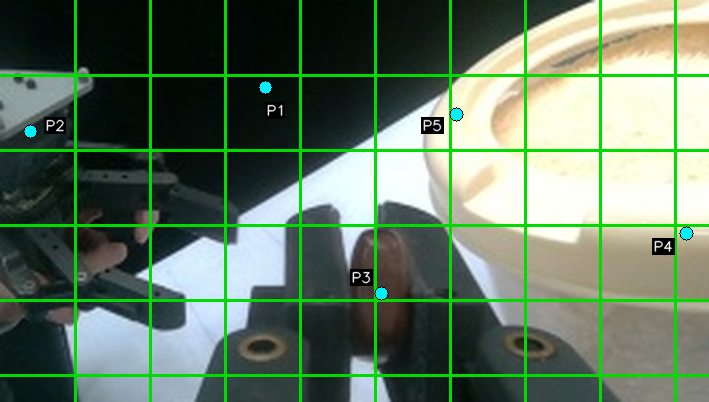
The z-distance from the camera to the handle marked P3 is 9 cm.
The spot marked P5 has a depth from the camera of 23 cm.
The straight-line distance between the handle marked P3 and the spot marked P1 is 120 cm.
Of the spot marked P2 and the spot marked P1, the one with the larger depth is the spot marked P1.
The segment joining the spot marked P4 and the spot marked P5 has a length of 11 cm.
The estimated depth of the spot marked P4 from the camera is 14 cm.
